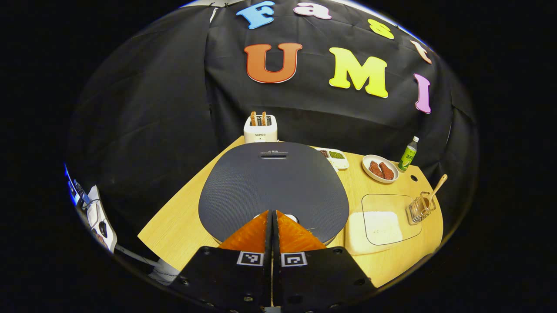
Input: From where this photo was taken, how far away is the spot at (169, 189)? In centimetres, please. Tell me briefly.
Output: Looks like 68.4 cm.
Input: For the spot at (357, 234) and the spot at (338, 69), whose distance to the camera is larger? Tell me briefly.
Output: That's the spot at (338, 69).
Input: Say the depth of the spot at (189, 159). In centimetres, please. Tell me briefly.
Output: Depth: 74.9 cm.
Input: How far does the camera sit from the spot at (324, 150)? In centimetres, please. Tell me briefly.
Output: Around 63.6 cm.
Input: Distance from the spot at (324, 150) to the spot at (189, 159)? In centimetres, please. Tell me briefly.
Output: About 79.4 cm apart.
